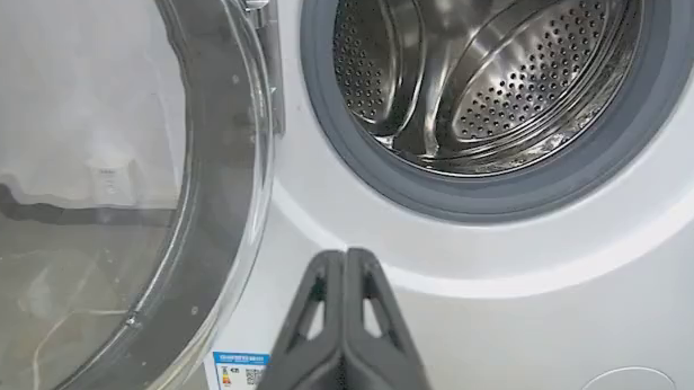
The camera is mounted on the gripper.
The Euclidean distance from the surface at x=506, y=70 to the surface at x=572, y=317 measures 41.5cm.
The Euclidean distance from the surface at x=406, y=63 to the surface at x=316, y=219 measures 38.9cm.
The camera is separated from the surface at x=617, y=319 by 55.9cm.
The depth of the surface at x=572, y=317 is 56.3cm.
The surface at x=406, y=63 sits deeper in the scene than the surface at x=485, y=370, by 24.7cm.
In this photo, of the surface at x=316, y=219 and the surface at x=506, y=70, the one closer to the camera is the surface at x=316, y=219.
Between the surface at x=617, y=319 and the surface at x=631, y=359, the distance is 6.0cm.
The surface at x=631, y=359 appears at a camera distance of 58.1cm.
